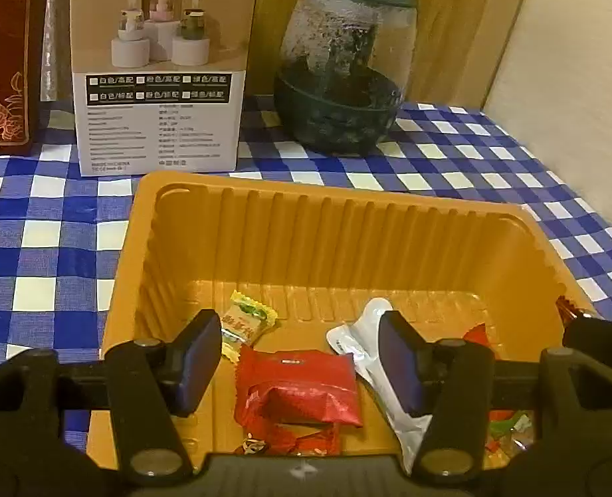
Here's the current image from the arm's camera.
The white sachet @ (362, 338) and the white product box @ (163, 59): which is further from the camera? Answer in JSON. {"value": "white product box"}
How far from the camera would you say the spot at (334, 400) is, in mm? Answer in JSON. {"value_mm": 240}
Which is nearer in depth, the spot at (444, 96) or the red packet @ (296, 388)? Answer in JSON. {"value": "red packet @ (296, 388)"}
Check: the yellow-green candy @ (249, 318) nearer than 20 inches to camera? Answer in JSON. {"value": true}
